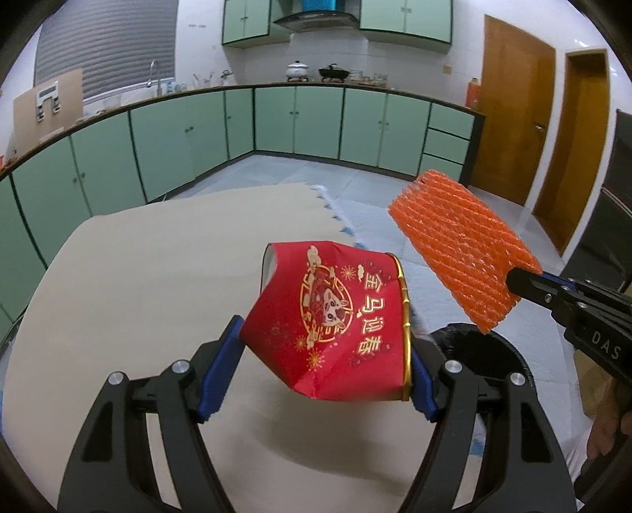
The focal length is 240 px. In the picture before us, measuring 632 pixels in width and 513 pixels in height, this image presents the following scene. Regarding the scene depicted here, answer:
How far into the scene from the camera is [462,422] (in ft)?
0.15

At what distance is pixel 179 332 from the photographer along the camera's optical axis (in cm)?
19.6

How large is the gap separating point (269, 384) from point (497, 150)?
2.83m

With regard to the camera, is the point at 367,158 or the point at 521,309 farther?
the point at 367,158

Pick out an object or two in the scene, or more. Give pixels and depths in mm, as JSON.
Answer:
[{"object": "crumpled red paper packet", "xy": [336, 315], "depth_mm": 93}, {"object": "beige table", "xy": [138, 276], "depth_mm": 245}, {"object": "bin", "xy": [486, 347], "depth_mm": 443}, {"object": "orange sleeve", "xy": [463, 244], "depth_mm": 155}]

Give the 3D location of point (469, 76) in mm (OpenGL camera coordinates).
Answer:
(1488, 1795, -1524)

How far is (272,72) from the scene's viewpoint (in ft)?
7.27

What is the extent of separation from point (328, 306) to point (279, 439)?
0.12 m

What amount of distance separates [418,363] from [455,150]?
2.12 metres

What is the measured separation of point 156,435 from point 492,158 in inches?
115.07

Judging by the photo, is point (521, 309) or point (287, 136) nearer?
point (521, 309)

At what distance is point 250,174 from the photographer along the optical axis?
75.16 inches

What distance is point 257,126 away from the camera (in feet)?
7.15

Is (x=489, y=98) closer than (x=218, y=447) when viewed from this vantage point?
No

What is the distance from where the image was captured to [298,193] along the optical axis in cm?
41.3

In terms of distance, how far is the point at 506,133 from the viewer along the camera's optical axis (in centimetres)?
168.9

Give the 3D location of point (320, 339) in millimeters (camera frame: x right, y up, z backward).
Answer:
(1, -30, -87)

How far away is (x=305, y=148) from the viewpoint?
84.98 inches
